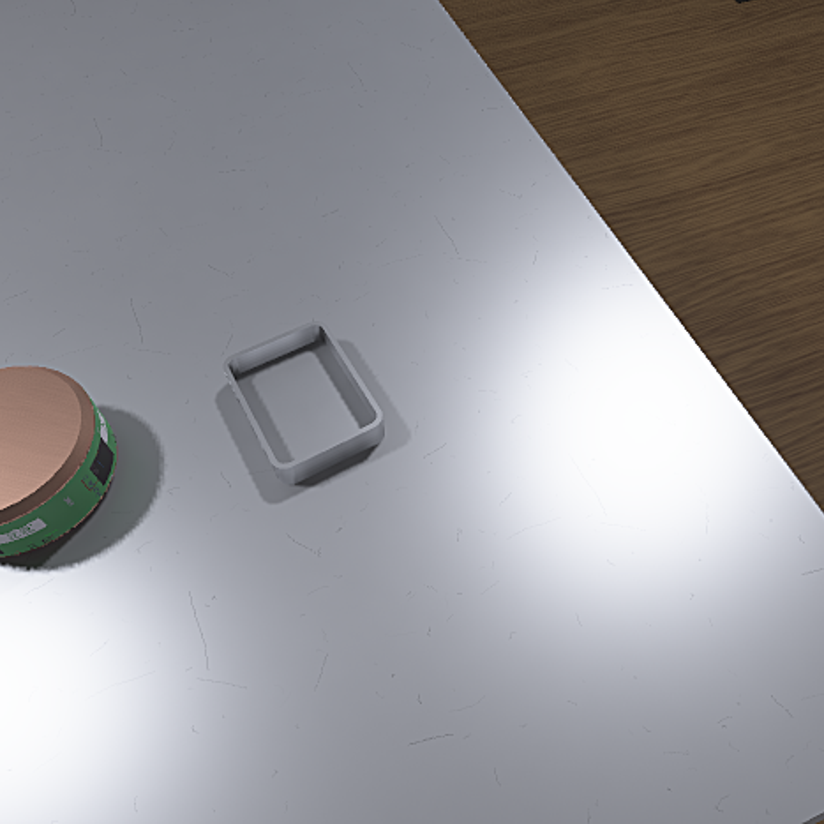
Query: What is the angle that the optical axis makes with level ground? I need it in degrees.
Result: 56
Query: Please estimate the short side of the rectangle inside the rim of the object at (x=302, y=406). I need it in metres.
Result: 0.051
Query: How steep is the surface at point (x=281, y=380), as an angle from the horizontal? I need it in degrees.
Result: 0
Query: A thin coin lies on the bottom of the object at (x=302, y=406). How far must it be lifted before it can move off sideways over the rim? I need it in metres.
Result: 0.013
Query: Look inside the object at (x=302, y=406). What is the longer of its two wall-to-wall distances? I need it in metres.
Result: 0.070
